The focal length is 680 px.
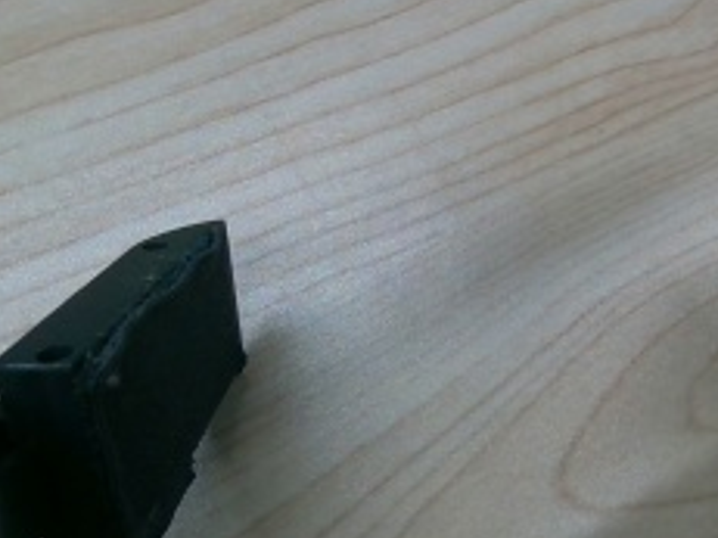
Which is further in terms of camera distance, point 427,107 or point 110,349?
point 427,107

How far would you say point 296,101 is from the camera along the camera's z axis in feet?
0.439

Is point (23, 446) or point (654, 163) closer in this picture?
point (23, 446)

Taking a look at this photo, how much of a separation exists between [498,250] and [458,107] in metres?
0.031

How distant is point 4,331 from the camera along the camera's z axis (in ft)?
0.401

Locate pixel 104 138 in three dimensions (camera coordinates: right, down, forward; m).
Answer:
(-0.047, -0.024, 0.135)

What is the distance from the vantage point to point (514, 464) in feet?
0.344

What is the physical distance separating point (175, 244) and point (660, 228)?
8.1 centimetres

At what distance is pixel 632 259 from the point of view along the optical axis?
11.4cm

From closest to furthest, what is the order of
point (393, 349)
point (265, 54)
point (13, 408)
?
point (13, 408)
point (393, 349)
point (265, 54)

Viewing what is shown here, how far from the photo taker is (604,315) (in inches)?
4.40

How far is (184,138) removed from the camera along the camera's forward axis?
133mm

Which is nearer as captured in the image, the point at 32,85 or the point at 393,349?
the point at 393,349

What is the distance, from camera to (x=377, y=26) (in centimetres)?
13.9

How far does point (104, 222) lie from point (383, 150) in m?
0.052

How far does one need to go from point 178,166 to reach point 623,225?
82 millimetres

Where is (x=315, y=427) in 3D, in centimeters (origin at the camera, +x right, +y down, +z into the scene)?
(-0.7, 2.6, 11.1)

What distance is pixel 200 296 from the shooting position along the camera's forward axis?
90 mm

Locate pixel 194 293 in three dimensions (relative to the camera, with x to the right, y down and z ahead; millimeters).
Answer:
(-20, 3, 88)

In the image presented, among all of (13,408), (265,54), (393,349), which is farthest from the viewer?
(265,54)

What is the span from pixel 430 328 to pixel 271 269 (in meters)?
0.030

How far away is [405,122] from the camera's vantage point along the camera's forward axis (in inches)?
5.09

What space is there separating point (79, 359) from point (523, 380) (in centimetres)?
6.9
